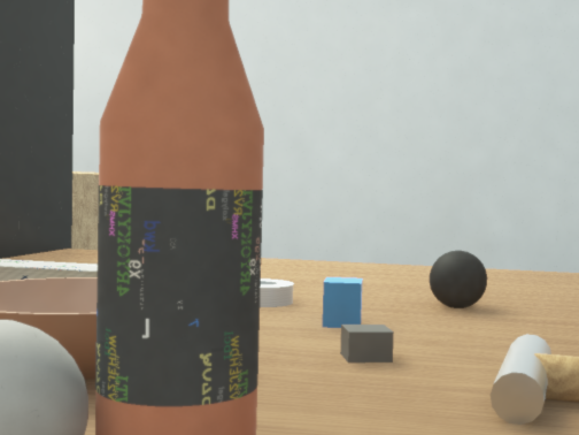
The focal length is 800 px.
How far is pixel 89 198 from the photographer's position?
1.796m

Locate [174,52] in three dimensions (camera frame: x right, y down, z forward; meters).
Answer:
(-0.040, -0.057, 0.280)

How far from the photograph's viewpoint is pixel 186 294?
0.906 feet

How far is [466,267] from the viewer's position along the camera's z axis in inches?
29.27

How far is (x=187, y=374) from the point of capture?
0.911 ft

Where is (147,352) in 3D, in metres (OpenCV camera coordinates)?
(-0.048, 0.046, 0.277)

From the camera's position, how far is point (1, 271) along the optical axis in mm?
723

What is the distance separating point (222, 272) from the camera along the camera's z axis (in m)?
0.281

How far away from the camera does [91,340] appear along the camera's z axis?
1.441 ft

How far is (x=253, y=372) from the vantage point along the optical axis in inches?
11.72

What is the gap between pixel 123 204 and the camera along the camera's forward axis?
27.9 centimetres
